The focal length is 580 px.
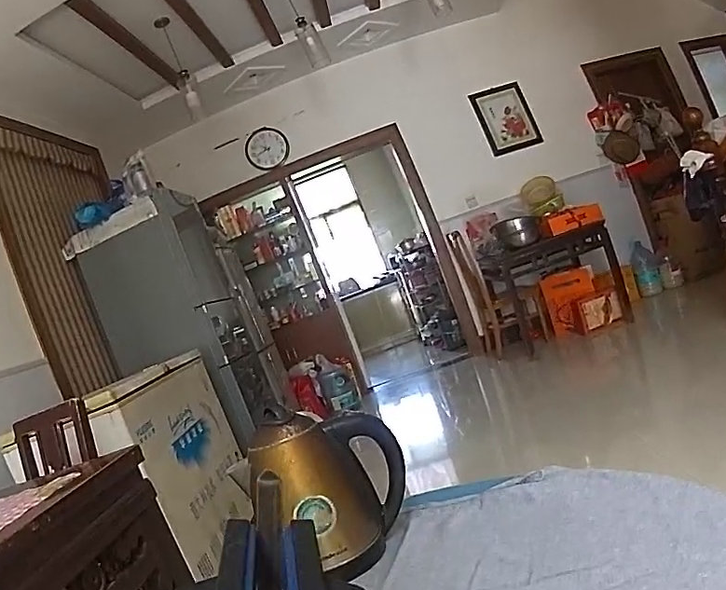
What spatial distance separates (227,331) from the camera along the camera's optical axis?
3.349 meters

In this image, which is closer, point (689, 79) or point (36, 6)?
point (36, 6)

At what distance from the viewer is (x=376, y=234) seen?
501.9 centimetres

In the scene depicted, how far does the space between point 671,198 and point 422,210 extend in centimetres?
221.1

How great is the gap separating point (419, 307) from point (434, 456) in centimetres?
242.3

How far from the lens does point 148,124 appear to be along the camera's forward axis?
14.146 ft

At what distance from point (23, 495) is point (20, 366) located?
1634 millimetres

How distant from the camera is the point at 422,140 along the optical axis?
15.663ft

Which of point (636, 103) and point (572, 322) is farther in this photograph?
point (636, 103)

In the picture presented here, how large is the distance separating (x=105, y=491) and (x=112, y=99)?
3.486 metres

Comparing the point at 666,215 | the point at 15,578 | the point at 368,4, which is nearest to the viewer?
the point at 15,578

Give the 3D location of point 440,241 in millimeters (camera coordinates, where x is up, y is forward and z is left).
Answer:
(454, 4820, -658)

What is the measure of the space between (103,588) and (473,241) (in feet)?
13.588

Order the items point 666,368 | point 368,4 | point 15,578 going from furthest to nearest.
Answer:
1. point 368,4
2. point 666,368
3. point 15,578

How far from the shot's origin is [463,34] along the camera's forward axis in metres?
4.652

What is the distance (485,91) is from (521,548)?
15.337ft

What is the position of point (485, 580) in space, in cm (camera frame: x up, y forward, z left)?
(-30.6, 56.8, -14.6)

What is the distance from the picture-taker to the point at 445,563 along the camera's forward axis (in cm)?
62.8

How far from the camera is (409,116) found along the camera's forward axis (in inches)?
187.31

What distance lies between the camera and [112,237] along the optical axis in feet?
10.003

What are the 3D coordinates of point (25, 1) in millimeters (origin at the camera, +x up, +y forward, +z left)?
(1456, 2087, 1465)

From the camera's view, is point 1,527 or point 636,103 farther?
point 636,103

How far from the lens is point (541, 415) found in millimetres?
2761
